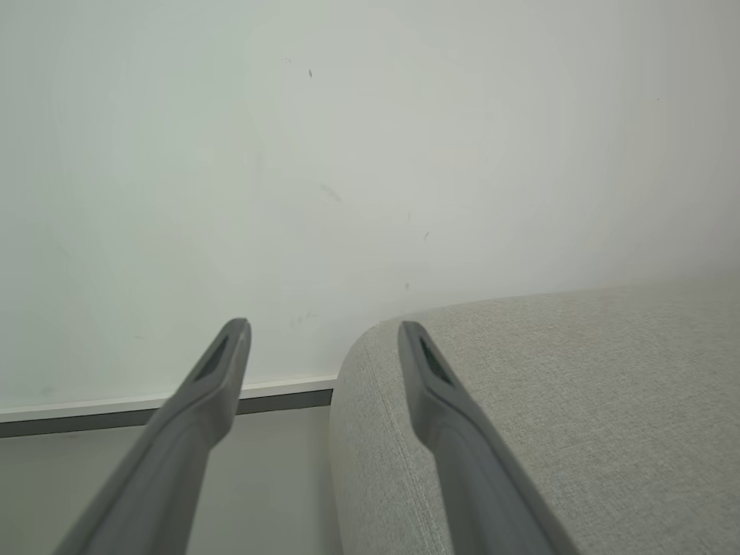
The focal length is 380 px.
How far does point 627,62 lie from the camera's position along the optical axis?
588 millimetres

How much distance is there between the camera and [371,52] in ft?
1.701

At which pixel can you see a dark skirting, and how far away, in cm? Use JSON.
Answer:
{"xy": [67, 422], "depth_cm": 62.7}

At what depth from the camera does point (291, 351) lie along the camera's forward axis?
67.5cm

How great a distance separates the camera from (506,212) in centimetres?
64.8

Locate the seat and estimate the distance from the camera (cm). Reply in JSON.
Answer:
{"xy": [608, 401], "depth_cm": 26.9}

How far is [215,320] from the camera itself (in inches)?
24.35

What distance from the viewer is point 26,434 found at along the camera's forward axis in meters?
0.614

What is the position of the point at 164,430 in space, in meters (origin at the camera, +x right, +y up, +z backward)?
(-0.038, -0.029, -0.064)

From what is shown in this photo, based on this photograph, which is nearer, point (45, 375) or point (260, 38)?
point (260, 38)

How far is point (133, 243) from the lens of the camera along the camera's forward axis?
54.2 centimetres

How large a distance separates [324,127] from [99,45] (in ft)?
0.978

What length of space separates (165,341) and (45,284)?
201 mm

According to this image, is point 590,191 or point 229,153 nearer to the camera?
point 229,153

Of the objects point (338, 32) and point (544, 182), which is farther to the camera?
point (544, 182)

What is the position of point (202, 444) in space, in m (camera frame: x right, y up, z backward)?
(-0.034, -0.034, -0.071)

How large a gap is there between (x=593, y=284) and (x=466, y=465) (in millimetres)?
779

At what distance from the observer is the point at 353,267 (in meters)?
0.634

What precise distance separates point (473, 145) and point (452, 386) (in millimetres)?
570
